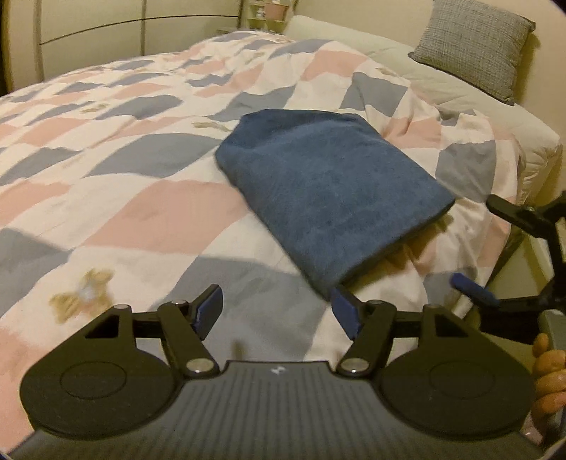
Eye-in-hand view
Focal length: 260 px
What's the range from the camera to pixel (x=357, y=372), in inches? About 2.3 in
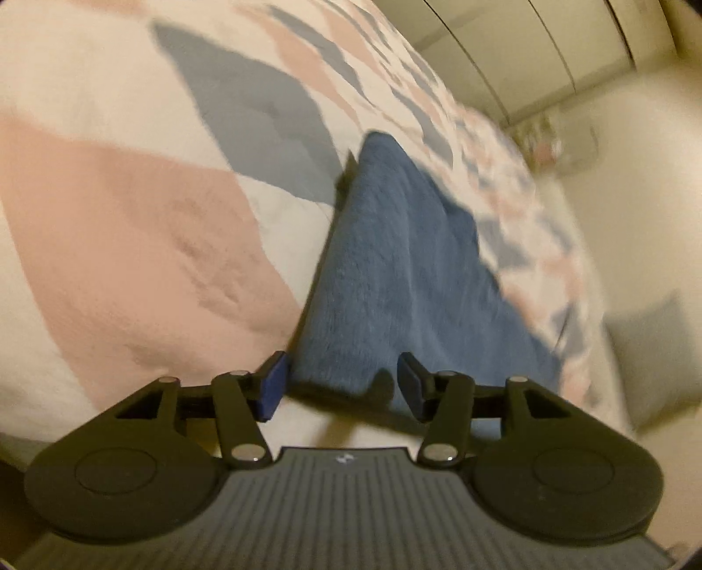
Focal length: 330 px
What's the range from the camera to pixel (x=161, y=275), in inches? About 4.3 in
